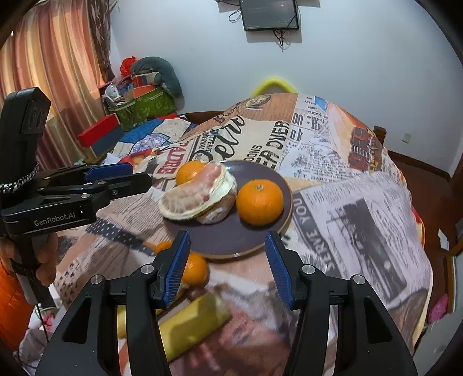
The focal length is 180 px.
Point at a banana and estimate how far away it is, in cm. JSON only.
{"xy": [191, 327], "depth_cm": 12.7}
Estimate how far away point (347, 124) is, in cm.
43.4
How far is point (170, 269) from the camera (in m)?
0.078
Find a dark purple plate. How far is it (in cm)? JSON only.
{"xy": [231, 236], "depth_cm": 23.0}
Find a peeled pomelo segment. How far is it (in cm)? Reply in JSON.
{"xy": [196, 200], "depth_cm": 23.6}
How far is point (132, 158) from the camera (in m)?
0.442
